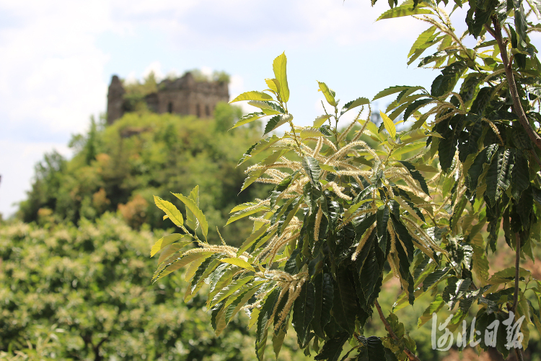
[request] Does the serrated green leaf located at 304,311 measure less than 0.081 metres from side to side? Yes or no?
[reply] Yes.
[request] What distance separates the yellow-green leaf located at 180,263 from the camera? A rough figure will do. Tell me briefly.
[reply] It's 1.8 metres away.
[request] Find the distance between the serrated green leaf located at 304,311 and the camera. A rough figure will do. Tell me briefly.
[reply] 1.6 metres or so.
